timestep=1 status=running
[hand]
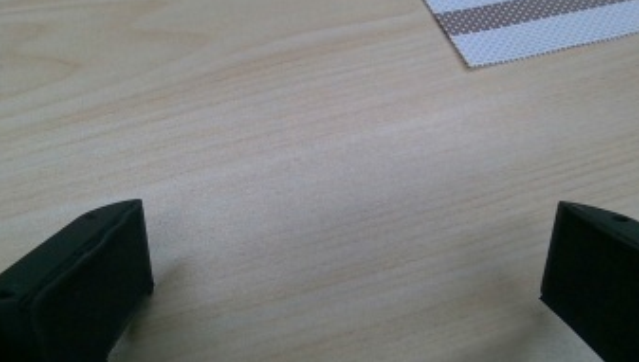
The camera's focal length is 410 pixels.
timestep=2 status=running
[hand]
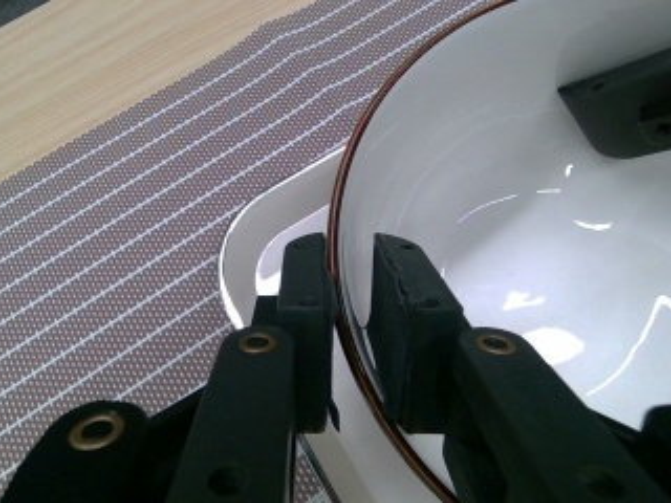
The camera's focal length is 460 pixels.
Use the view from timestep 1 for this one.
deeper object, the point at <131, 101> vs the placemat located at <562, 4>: The placemat located at <562, 4>.
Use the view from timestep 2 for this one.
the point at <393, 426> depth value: 7.7 cm.
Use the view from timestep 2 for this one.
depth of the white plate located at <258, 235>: 15.8 cm.
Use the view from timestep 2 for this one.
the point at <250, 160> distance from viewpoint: 18.4 cm.
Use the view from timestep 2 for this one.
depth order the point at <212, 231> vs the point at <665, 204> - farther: The point at <212, 231>.
